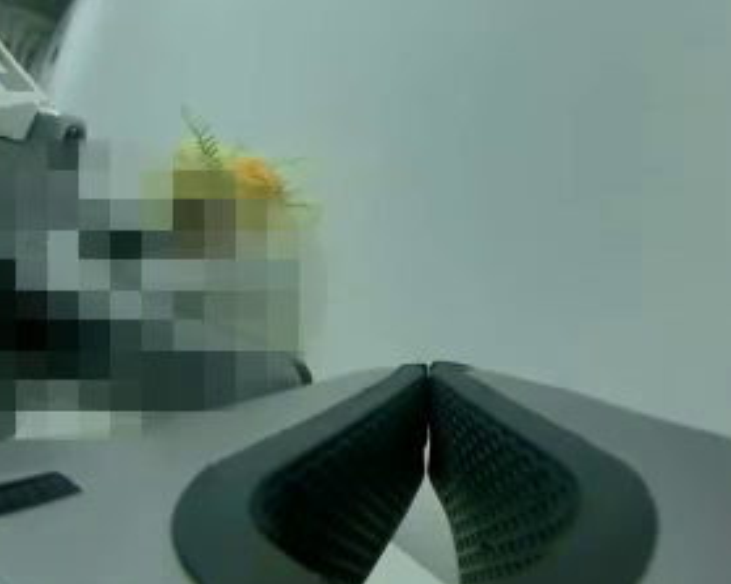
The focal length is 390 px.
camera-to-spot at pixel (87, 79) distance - 122.9 cm
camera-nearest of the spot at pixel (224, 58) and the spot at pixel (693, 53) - the spot at pixel (693, 53)
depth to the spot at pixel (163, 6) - 76.8 cm
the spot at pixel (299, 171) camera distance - 45.3 cm
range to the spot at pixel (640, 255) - 23.8 cm
